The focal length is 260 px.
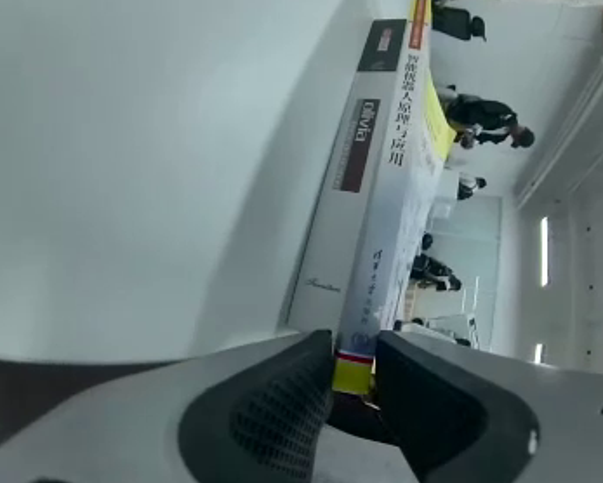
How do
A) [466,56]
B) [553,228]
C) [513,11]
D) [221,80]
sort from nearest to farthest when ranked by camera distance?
[221,80] → [513,11] → [466,56] → [553,228]

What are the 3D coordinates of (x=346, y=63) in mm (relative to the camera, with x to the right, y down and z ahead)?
(26, -114, 143)

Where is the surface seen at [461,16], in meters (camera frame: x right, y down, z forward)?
(1.492, -2.204, 1.687)

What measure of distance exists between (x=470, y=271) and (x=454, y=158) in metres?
2.26

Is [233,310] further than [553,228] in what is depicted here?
No

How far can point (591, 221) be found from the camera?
2650 millimetres

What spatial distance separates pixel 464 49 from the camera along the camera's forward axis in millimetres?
2370

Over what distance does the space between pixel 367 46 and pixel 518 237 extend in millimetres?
5853

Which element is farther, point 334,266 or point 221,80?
point 334,266

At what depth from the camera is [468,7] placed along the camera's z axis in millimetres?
1868

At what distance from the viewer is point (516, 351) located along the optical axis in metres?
3.56

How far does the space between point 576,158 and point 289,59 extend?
543.3 centimetres

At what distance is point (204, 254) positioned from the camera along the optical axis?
0.298ft

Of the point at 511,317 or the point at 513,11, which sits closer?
the point at 513,11

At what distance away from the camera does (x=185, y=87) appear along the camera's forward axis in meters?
0.07

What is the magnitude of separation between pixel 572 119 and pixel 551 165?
883mm

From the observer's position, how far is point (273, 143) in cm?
10.6

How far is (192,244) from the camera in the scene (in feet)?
0.28

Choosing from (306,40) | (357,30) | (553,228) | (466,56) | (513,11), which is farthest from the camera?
(553,228)

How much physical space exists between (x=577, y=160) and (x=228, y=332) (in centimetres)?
549.5

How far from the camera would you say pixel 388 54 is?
148 millimetres

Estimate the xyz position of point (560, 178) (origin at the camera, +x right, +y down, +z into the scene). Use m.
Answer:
(4.748, -1.044, 3.320)

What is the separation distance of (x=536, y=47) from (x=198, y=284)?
405.1cm
